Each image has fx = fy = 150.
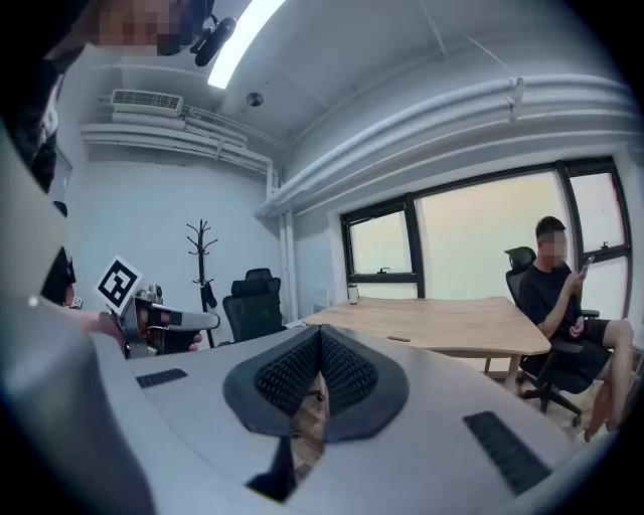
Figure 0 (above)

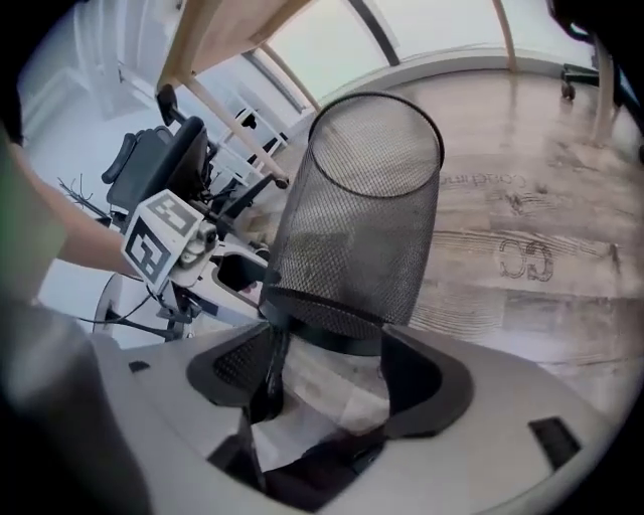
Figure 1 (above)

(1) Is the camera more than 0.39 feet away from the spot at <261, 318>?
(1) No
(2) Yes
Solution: 2
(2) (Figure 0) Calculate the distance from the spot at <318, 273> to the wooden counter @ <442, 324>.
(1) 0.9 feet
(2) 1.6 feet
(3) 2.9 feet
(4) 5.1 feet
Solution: 4
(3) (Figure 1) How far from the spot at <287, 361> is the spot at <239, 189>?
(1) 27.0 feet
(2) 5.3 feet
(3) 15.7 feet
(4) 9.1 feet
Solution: 2
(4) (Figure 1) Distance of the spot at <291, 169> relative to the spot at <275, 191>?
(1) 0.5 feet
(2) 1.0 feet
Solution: 1
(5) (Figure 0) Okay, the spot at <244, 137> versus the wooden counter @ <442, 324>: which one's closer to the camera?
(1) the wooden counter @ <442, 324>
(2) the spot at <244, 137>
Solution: 1
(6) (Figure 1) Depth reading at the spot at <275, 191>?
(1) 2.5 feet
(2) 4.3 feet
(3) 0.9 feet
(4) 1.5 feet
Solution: 1
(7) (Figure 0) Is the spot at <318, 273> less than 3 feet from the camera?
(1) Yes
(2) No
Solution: 2
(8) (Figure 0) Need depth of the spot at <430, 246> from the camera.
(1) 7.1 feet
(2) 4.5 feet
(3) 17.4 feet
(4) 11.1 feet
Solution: 2
